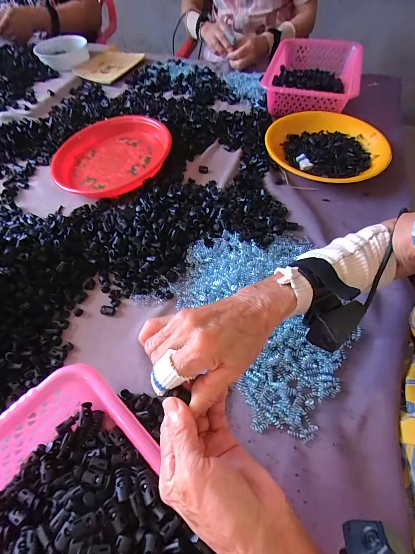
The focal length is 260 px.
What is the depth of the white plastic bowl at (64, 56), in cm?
84.6
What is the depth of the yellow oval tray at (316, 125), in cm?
55.9
